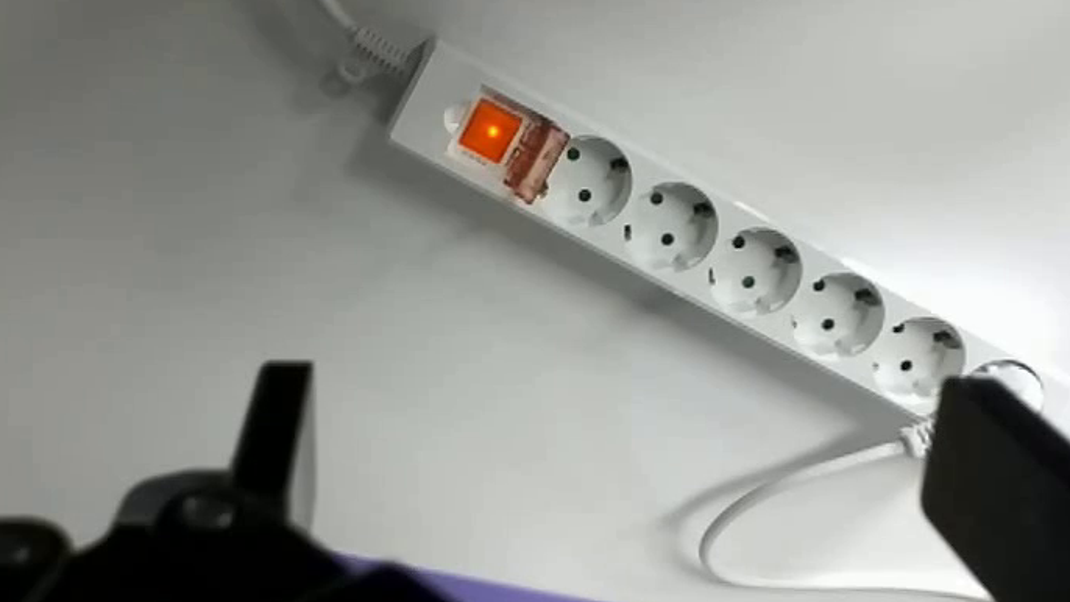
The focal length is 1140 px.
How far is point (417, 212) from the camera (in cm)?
52.0
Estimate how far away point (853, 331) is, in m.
0.508
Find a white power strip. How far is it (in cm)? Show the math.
Pixel: (513, 145)
Edge pixels: (691, 302), (744, 202)
Size in the image = √((744 − 691)² + (302 − 202)²) = 113 px
Physical size ≈ 4.8 cm
Distance from the camera = focal length × physical size / size in the image = 1140 × 4.8 / 113 = 48.4 cm
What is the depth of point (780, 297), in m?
0.499
